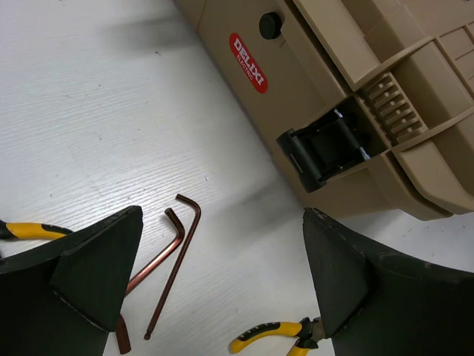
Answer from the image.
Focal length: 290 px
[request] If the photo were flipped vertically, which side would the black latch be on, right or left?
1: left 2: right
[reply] 2
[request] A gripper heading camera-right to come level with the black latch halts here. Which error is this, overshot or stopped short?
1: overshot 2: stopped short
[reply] 2
